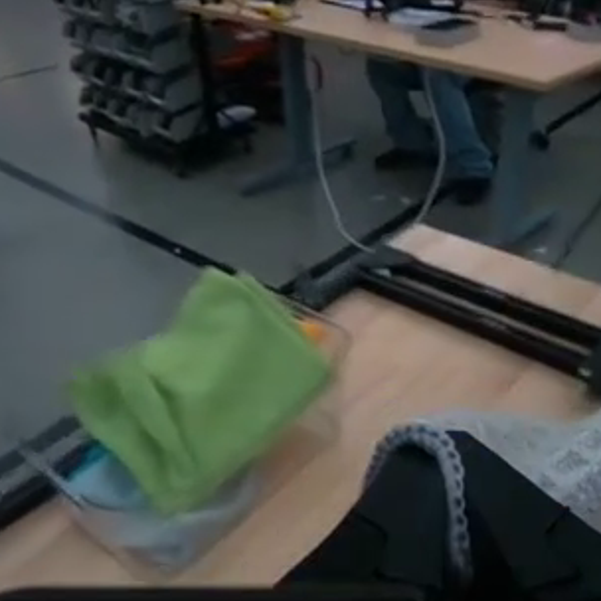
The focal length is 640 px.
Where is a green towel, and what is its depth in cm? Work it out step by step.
Position in the image: (194, 398)
Opposite edges: (119, 457), (288, 308)
Size in the image = √((288 - 119)² + (457 - 308)²) = 225 px
Actual size ≈ 18.9 cm
Distance from the camera = focal length · actual size / size in the image = 640 · 18.9 / 225 = 53.8 cm
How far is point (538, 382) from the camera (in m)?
0.675
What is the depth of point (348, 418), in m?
0.632
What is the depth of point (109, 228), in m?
2.773
